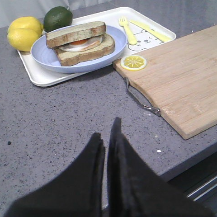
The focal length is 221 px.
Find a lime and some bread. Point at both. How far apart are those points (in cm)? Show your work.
Lime: pixel (57, 18), depth ≈ 59.0 cm
Bread: pixel (76, 32), depth ≈ 47.3 cm
Gap in the image plane ≈ 9.9 cm
Depth gap = 59.0 - 47.3 = 11.7 cm
Distance = √(gap in the image plane² + depth gap²) = √(9.9² + 11.7²) = 15.3 cm
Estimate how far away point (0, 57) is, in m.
0.558
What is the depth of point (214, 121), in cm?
35.5
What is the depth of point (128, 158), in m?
0.089
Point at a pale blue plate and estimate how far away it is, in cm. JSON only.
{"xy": [51, 56], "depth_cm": 53.0}
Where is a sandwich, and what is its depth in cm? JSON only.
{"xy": [83, 46], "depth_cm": 49.6}
